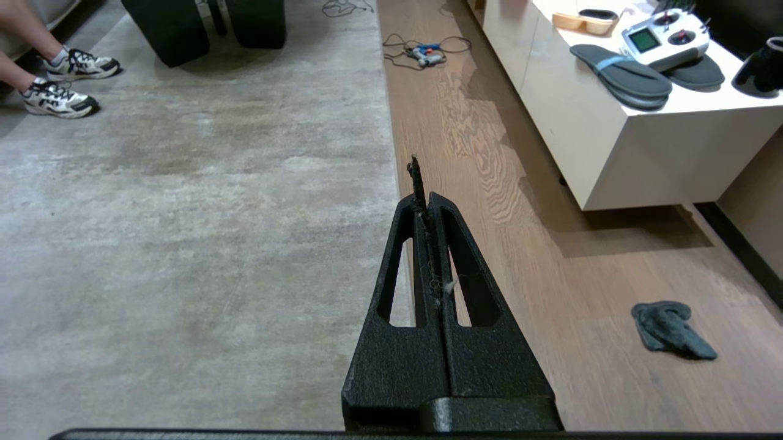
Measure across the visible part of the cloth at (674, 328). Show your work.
Physical span ≈ 11.8 cm
Edge pixels: (670, 352), (680, 302)
Span in pixels = √((680 − 670)² + (352 − 302)²) = 51 px
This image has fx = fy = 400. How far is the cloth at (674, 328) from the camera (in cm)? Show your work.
Distance = focal length × physical span ÷ span in pixels = 400 × 11.8 ÷ 51 = 92.5 cm
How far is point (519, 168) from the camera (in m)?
1.31
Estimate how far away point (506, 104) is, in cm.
155.2
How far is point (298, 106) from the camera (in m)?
1.56
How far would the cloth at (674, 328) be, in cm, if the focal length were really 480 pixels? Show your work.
Distance = focal length × physical span ÷ span in pixels = 480 × 11.8 ÷ 51 = 111.1 cm
